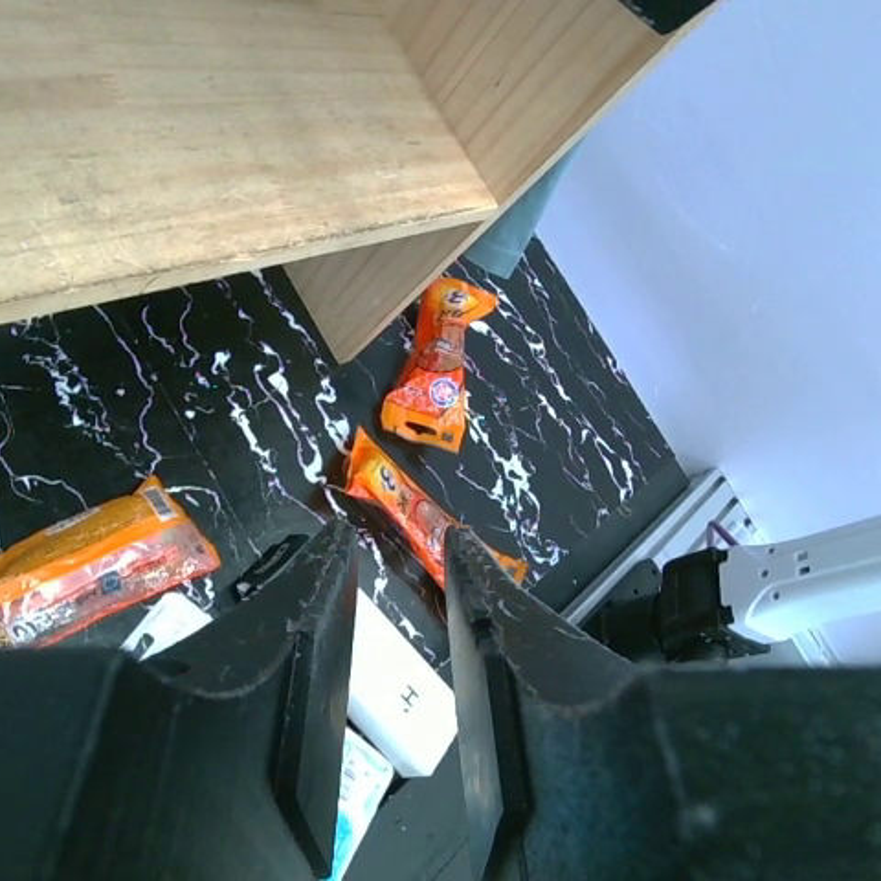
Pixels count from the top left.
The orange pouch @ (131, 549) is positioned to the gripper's left.
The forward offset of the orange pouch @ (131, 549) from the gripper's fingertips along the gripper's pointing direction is 14.7 cm.
